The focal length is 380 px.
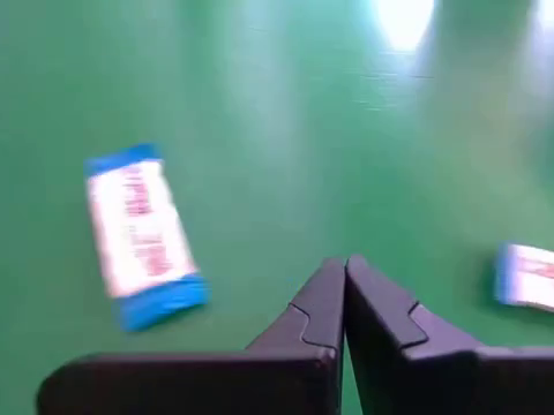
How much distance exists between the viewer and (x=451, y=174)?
19.7 centimetres

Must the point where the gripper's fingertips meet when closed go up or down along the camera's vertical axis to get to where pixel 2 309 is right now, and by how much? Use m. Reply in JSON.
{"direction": "down", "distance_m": 0.023}

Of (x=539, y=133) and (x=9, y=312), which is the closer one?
(x=9, y=312)

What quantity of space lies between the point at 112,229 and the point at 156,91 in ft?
0.355

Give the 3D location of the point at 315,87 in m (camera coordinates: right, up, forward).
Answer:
(0.026, 0.079, 0.243)

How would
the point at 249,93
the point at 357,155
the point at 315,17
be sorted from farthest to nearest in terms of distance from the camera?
the point at 315,17
the point at 249,93
the point at 357,155

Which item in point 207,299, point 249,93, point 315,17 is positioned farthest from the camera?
point 315,17

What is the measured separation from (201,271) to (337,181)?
82 millimetres

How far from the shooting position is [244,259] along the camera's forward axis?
17.2cm

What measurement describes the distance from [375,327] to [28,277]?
0.161 m

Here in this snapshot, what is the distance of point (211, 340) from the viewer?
0.151 m

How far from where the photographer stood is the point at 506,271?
158mm

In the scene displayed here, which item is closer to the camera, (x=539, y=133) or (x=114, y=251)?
(x=114, y=251)

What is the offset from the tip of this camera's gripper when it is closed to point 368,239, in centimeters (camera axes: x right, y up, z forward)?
(2.3, 0.4, 6.8)

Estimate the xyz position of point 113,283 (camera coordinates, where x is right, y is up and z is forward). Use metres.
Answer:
(-0.069, -0.032, 0.166)

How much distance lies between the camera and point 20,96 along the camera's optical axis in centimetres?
24.4

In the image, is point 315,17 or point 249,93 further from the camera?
point 315,17

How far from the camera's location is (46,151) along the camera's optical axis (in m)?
0.215

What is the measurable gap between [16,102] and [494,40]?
1.089ft

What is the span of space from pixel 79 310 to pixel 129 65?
0.563ft

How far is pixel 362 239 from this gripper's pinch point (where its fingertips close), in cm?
7.1

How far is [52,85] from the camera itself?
0.817 ft

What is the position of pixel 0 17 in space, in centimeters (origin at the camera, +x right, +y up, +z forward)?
(-20.7, 14.3, 30.0)

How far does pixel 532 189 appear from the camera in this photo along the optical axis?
0.189m

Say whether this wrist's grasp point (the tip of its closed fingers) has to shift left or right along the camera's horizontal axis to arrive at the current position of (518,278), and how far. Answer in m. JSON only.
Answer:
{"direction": "right", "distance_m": 0.082}

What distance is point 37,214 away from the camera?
19.0cm

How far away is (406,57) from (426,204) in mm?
132
